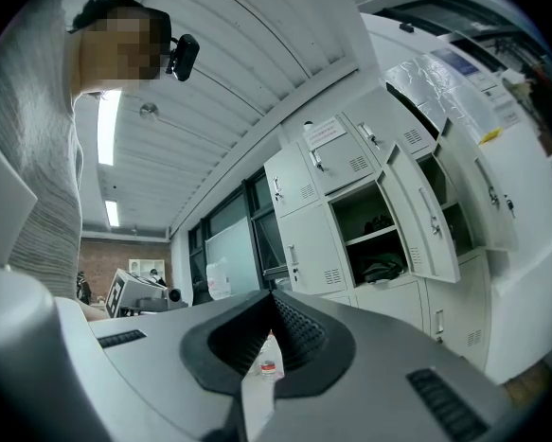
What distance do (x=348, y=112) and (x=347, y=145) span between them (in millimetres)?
224

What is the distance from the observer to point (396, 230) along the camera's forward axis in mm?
516

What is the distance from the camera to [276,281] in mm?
1805

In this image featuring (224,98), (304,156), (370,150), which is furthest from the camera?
(224,98)

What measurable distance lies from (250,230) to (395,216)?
6.230ft

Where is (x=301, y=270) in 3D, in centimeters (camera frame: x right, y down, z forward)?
(13.0, 25.2, 69.8)

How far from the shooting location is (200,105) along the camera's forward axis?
4.085 ft

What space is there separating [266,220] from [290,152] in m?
1.329

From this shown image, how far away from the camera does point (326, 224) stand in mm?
657

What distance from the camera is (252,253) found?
2132 millimetres

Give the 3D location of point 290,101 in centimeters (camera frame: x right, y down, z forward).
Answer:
(17.4, -146.6, 143.0)

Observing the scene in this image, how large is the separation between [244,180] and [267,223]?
953 millimetres

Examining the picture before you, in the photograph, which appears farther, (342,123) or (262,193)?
(262,193)

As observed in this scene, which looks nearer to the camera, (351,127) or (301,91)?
(351,127)

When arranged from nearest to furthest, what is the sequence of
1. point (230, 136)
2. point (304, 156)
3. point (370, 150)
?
1. point (370, 150)
2. point (304, 156)
3. point (230, 136)

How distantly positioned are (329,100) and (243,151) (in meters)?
1.298

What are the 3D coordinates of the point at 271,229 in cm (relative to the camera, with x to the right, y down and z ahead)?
(-6.8, 12.3, 201.5)

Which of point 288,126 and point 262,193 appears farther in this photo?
point 262,193

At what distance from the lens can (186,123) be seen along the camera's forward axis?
1.390m

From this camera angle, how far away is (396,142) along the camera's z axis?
30.0 centimetres

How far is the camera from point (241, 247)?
7.586ft

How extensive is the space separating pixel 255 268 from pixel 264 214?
818mm

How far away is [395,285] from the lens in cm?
43.3
